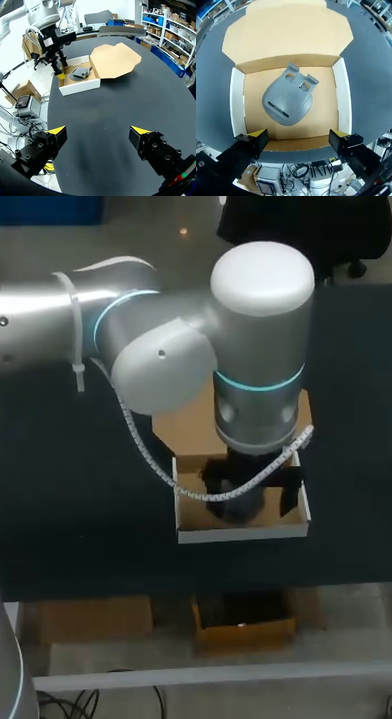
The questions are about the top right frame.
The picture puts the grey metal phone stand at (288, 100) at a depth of 14.7 centimeters.
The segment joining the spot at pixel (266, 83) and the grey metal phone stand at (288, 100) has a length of 6.0 centimeters.
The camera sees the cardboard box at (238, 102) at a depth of 15.2 centimeters.
